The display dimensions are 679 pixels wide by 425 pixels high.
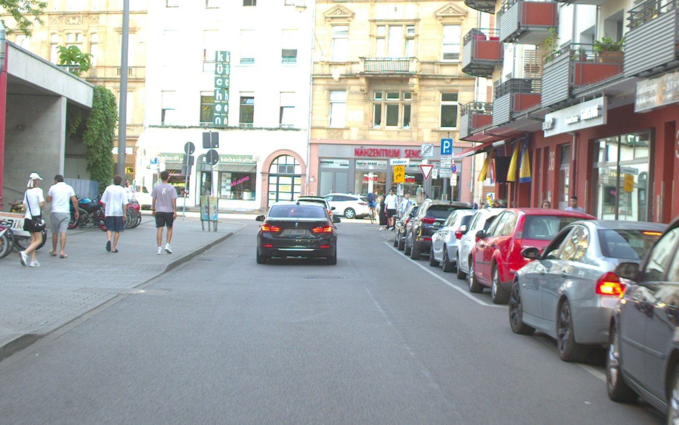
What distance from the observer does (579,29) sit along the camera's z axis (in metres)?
42.6

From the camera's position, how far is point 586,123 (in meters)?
34.4

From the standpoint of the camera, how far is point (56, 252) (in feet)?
100

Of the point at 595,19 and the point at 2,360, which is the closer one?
the point at 2,360

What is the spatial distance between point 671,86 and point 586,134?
14.0m

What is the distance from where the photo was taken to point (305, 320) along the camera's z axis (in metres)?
17.1

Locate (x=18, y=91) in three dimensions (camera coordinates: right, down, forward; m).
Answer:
(-8.24, -3.08, 36.36)

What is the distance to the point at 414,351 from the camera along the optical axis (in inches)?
553

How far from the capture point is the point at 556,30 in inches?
1740

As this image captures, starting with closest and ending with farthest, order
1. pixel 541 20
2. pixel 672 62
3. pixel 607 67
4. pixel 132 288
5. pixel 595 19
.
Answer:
pixel 132 288 < pixel 672 62 < pixel 607 67 < pixel 595 19 < pixel 541 20

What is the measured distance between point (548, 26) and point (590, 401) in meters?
34.0

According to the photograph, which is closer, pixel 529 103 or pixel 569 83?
pixel 569 83

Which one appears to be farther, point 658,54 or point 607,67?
point 607,67

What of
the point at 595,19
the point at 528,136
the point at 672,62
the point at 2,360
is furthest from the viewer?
the point at 528,136

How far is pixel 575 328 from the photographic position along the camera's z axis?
1407 cm

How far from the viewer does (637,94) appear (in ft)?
103

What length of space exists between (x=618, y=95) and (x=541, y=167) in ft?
55.5

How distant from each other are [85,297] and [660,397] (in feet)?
38.4

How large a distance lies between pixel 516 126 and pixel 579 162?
19.5ft

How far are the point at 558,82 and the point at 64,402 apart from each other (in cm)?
2829

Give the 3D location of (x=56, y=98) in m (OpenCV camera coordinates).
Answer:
(-8.96, -3.58, 44.93)

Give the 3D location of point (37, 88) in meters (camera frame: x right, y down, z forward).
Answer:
(-9.58, -3.89, 44.98)

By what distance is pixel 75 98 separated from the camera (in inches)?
1771
